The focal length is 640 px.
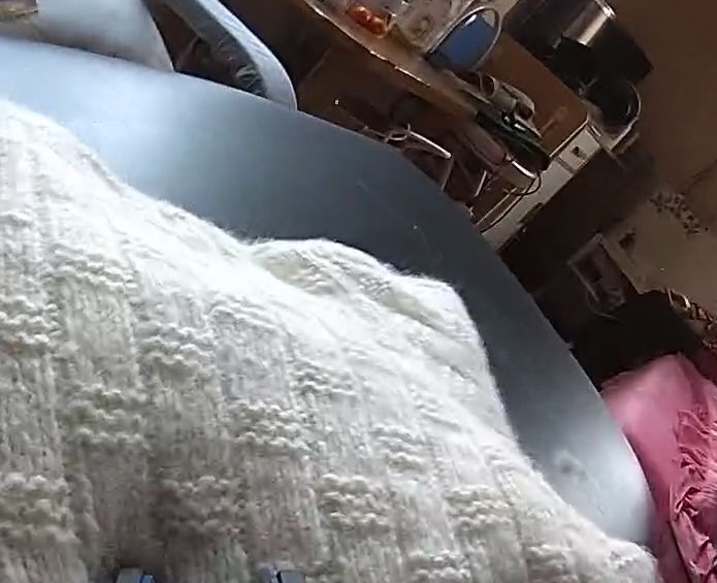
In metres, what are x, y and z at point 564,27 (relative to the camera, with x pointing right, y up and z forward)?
(0.877, 1.086, 2.347)

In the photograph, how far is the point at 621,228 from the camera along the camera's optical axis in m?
2.751

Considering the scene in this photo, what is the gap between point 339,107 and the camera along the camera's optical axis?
1.292m

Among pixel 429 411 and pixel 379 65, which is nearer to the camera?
pixel 429 411

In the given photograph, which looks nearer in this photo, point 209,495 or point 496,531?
point 209,495

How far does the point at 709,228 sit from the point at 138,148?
281.7cm

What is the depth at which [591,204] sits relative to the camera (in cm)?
281.9

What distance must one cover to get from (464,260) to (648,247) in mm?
2362

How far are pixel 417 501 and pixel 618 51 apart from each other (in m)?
2.778

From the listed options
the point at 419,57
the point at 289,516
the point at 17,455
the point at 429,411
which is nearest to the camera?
the point at 17,455

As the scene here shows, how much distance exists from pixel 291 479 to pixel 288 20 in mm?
1367

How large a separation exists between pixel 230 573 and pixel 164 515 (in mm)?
17

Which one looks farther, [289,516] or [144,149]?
[144,149]

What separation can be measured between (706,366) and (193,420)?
2.289m

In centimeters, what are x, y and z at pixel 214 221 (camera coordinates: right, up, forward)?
(-8.6, 4.4, 38.0)

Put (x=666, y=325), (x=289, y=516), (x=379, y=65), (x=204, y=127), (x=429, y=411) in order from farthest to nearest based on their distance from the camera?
(x=666, y=325)
(x=379, y=65)
(x=204, y=127)
(x=429, y=411)
(x=289, y=516)

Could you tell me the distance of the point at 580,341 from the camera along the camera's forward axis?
99.93 inches

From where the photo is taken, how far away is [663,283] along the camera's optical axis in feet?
8.503

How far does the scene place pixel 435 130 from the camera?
1601mm

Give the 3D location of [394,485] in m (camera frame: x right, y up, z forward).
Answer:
(0.009, -0.045, 0.144)

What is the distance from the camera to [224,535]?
4.54 inches

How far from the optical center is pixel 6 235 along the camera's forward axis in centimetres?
12.4

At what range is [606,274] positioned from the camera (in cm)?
271.4
